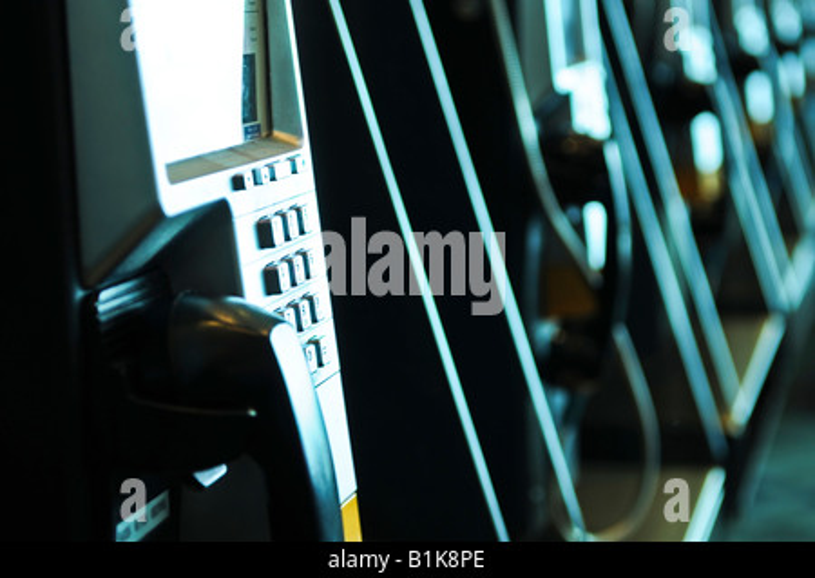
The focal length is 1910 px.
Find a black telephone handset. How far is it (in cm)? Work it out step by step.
Position in the image: (216, 404)
Opposite edges: (105, 290), (343, 539)
Span in the image = sqrt((343 - 105)^2 + (539 - 290)^2) = 344 px
Real span ≈ 15.0 cm
Distance = focal length * real span / span in the image = 1910 * 15.0 / 344 = 83.3 cm
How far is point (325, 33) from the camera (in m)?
1.05
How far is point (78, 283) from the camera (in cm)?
79.4
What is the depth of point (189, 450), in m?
0.82
